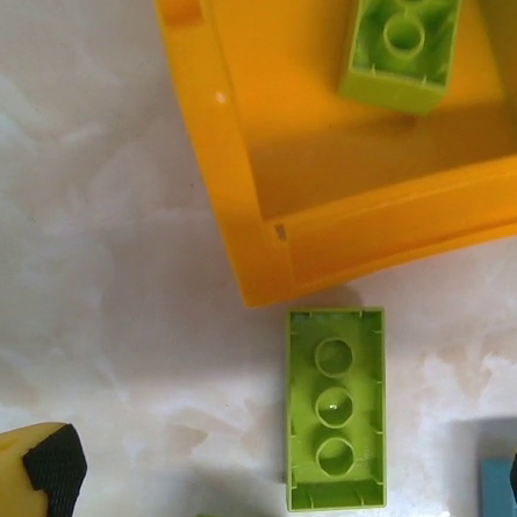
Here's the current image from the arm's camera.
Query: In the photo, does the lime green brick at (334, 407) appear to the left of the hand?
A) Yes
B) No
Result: B
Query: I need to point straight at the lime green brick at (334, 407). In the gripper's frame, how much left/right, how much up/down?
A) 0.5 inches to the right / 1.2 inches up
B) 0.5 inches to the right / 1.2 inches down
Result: B
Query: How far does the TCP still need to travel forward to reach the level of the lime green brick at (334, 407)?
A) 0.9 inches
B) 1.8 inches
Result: B
